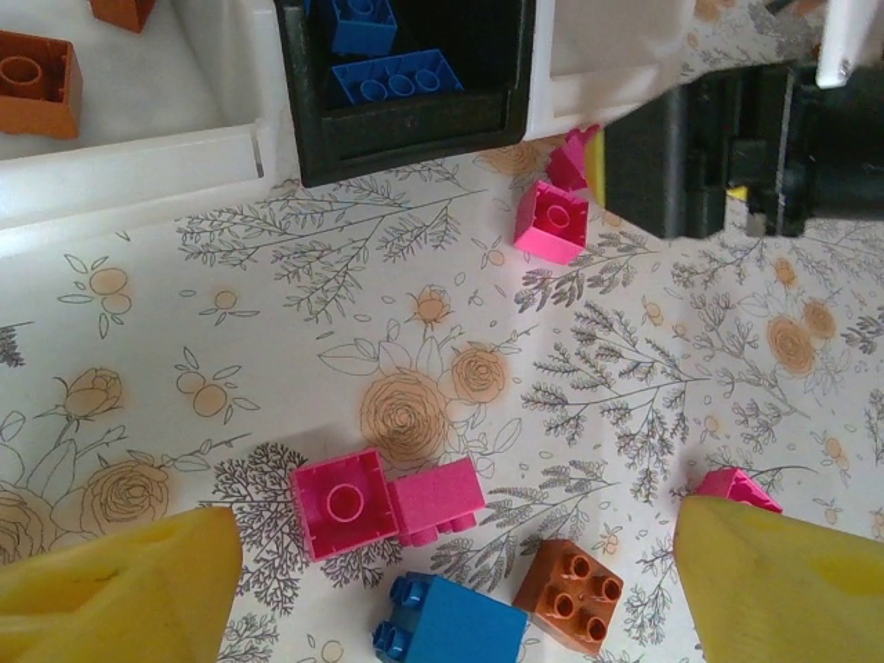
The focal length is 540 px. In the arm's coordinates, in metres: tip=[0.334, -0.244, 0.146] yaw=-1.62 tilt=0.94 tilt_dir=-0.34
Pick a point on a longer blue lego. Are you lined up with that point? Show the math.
Longer blue lego: pixel (444, 622)
Going straight down, the gripper lands at: (343, 554)
Offset right in the image ≈ 0.034 m
Offset up in the image ≈ -0.021 m
Image right, in the arm's axes = (cos(yaw), sin(yaw)) = (cos(-1.62), sin(-1.62)) = (-0.049, -0.999)
Image up, in the arm's axes = (-sin(yaw), cos(yaw)) = (0.999, -0.049)
Move = offset right × image right + offset up × image up = 0.034 × (-0.049, -0.999) + (-0.021) × (0.999, -0.049) = (-0.023, -0.033) m
Target = tip + move = (0.334, -0.244) + (-0.023, -0.033) = (0.311, -0.277) m
Length of the move = √((-0.023)² + (-0.033)²) = 0.040 m
Lined up (within 0.02 m)? 0.040 ≥ 0.02, so no
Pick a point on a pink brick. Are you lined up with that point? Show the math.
Pink brick: pixel (437, 500)
Going straight down, the gripper lands at: (343, 554)
Offset right in the image ≈ 0.030 m
Offset up in the image ≈ 0.018 m
Image right, in the arm's axes = (cos(yaw), sin(yaw)) = (cos(-1.62), sin(-1.62)) = (-0.049, -0.999)
Image up, in the arm's axes = (-sin(yaw), cos(yaw)) = (0.999, -0.049)
Move = offset right × image right + offset up × image up = 0.030 × (-0.049, -0.999) + 0.018 × (0.999, -0.049) = (0.017, -0.031) m
Target = tip + move = (0.334, -0.244) + (0.017, -0.031) = (0.351, -0.275) m
Length of the move = √(0.017² + (-0.031)²) = 0.035 m
Lined up (within 0.02 m)? 0.035 ≥ 0.02, so no
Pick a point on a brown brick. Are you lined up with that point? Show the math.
Brown brick: pixel (569, 593)
Going straight down, the gripper lands at: (343, 554)
Offset right in the image ≈ 0.091 m
Offset up in the image ≈ -0.014 m
Image right, in the arm's axes = (cos(yaw), sin(yaw)) = (cos(-1.62), sin(-1.62)) = (-0.049, -0.999)
Image up, in the arm's axes = (-sin(yaw), cos(yaw)) = (0.999, -0.049)
Move = offset right × image right + offset up × image up = 0.091 × (-0.049, -0.999) + (-0.014) × (0.999, -0.049) = (-0.018, -0.090) m
Target = tip + move = (0.334, -0.244) + (-0.018, -0.090) = (0.316, -0.334) m
Length of the move = √((-0.018)² + (-0.090)²) = 0.092 m
Lined up (within 0.02 m)? 0.092 ≥ 0.02, so no
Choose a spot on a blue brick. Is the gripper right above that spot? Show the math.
Blue brick: pixel (361, 26)
Going straight down, the gripper lands at: (343, 554)
Offset right in the image ≈ -0.012 m (measured in the arm's xy plane; from this camera angle, the point appears right of the landing spot)
Offset up in the image ≈ 0.243 m
Image right, in the arm's axes = (cos(yaw), sin(yaw)) = (cos(-1.62), sin(-1.62)) = (-0.049, -0.999)
Image up, in the arm's axes = (-sin(yaw), cos(yaw)) = (0.999, -0.049)
Move = offset right × image right + offset up × image up = -0.012 × (-0.049, -0.999) + 0.243 × (0.999, -0.049) = (0.243, 0.000) m
Target = tip + move = (0.334, -0.244) + (0.243, 0.000) = (0.577, -0.244) m
Length of the move = √(0.243² + 0.000²) = 0.243 m
Lined up (within 0.02 m)? 0.243 ≥ 0.02, so no
